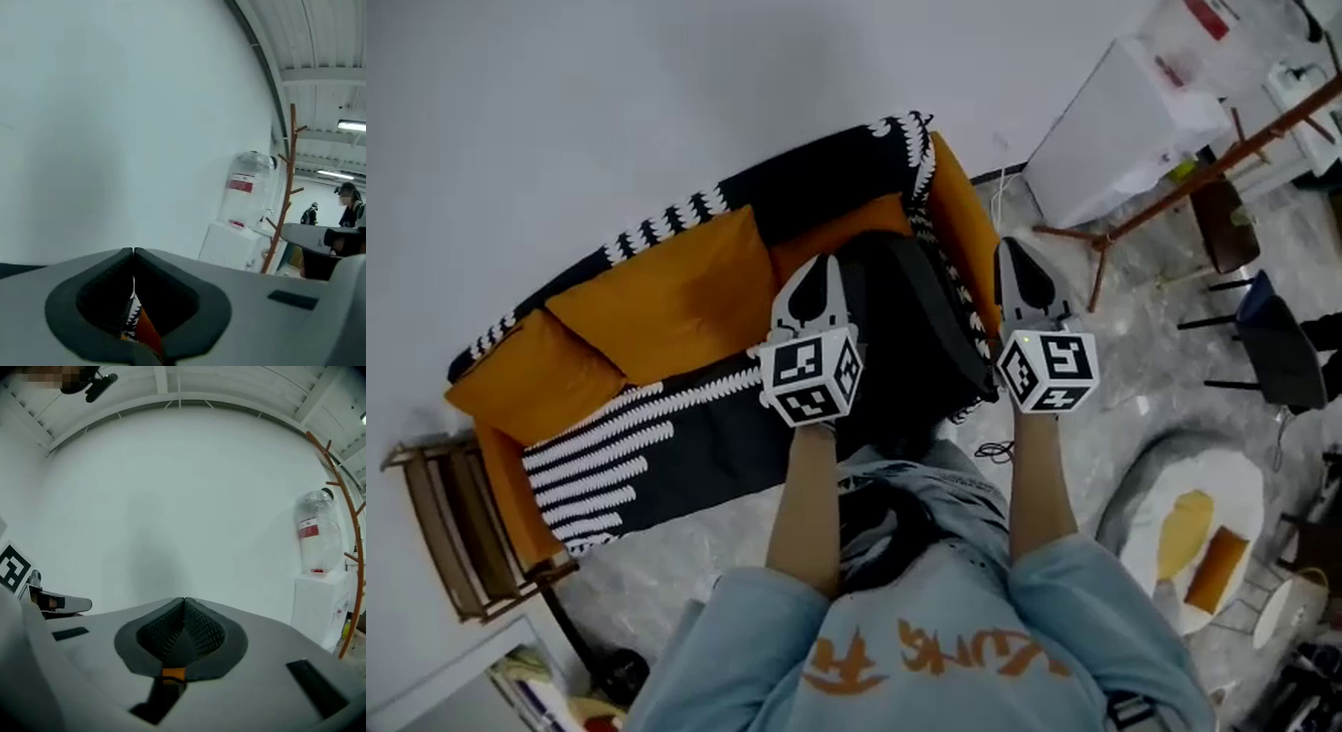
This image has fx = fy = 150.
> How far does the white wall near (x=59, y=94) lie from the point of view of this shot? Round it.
27 cm
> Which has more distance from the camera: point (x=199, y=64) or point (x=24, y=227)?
point (x=199, y=64)
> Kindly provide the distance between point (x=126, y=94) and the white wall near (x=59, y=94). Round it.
21 cm
